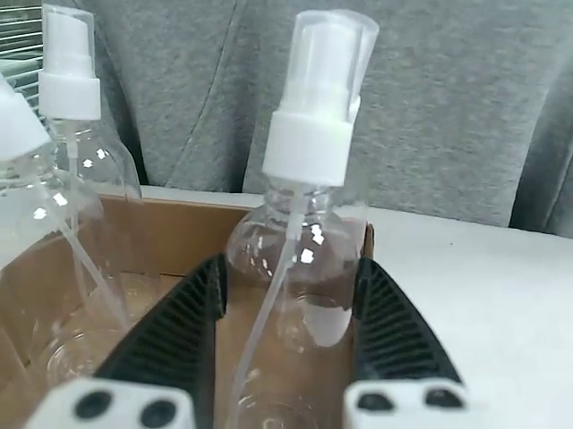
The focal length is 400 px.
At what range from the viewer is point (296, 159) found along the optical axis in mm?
110

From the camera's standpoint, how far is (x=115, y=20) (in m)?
0.292

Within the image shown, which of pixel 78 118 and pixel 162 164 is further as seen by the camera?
pixel 162 164

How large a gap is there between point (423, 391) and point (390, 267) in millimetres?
185

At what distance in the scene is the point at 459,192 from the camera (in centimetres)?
29.0

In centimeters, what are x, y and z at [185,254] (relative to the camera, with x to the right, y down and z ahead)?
(-6.2, 2.3, 23.4)

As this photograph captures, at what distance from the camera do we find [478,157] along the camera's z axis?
0.271 m

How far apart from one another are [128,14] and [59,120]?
0.158 meters

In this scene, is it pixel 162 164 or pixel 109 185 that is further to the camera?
pixel 162 164

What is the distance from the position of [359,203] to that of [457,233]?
73 millimetres

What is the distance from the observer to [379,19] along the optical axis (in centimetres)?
23.6

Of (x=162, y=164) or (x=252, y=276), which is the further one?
(x=162, y=164)

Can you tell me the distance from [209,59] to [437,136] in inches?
6.46

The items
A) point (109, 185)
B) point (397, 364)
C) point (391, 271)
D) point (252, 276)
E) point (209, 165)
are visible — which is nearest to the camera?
point (397, 364)

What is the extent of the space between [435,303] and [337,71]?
6.63 inches

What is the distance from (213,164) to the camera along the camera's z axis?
0.339 m

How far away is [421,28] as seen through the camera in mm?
233

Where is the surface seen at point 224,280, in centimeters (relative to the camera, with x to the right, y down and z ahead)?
(-2.3, 2.1, 13.2)

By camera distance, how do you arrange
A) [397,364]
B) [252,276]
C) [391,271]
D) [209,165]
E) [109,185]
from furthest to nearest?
[209,165] → [391,271] → [109,185] → [252,276] → [397,364]

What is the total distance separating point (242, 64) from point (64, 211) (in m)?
0.166

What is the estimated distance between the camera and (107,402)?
0.070 meters

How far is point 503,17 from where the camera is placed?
0.221 meters

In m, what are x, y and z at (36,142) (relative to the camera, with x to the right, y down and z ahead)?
(-0.086, -0.024, 0.136)
